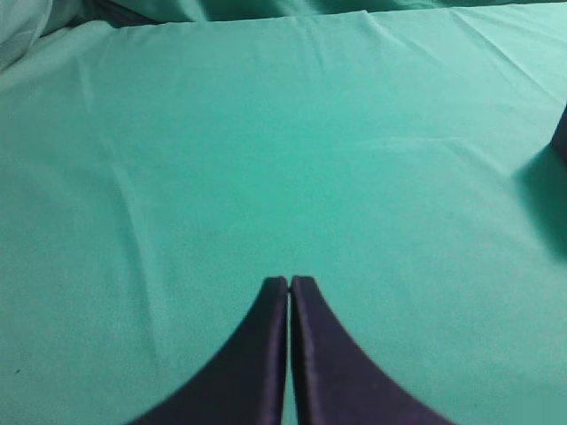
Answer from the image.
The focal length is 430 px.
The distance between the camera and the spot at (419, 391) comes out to 23.1 centimetres.
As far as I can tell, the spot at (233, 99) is 45.9 centimetres from the camera.
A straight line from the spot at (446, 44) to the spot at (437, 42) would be 1.2 centimetres long.
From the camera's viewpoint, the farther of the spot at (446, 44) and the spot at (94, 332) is the spot at (446, 44).
